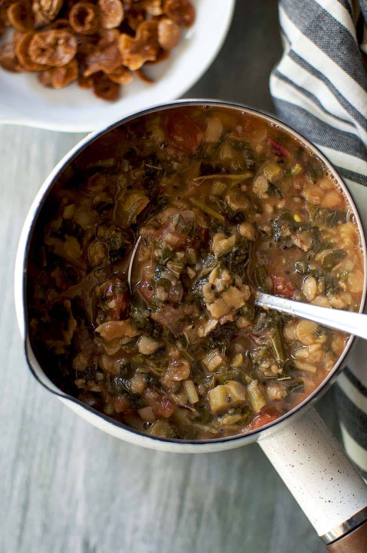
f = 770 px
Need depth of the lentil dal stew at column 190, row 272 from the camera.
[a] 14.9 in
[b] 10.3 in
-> a
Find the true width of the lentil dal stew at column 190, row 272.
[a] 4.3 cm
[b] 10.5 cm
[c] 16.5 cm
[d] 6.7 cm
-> c
